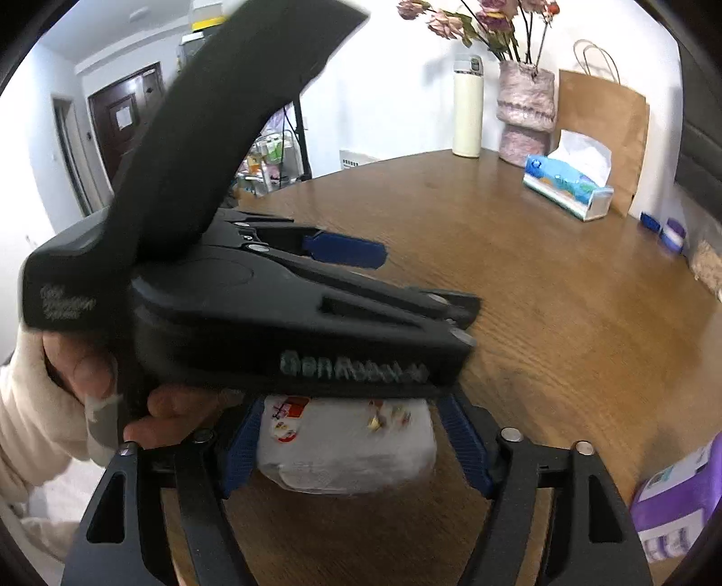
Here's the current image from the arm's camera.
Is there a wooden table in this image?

yes

